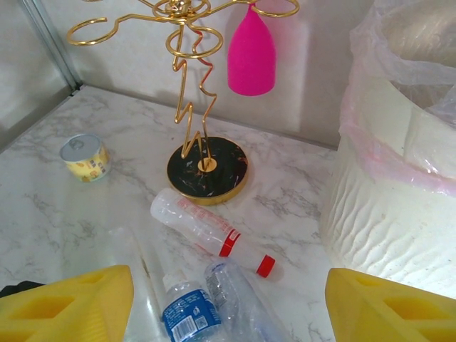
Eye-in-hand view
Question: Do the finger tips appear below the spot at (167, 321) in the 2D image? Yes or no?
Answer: No.

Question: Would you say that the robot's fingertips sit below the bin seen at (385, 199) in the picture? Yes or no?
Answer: Yes.

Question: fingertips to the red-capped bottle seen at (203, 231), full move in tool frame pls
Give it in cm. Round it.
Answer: Measured from the fingertips in the gripper's frame, the red-capped bottle seen at (203, 231) lies 4 centimetres left, 18 centimetres down and 27 centimetres forward.

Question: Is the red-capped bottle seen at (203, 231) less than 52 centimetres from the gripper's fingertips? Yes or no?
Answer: yes

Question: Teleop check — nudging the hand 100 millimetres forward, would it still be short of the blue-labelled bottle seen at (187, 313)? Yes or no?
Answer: yes

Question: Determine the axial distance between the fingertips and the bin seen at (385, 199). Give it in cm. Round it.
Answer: Around 15 centimetres forward.

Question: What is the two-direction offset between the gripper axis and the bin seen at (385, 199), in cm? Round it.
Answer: Aligning the claw with the bin seen at (385, 199) in the gripper frame takes 14 centimetres right and 5 centimetres down.

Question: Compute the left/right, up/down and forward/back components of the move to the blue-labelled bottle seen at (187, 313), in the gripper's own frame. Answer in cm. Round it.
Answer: It's 5 centimetres left, 21 centimetres down and 16 centimetres forward in the gripper's frame.

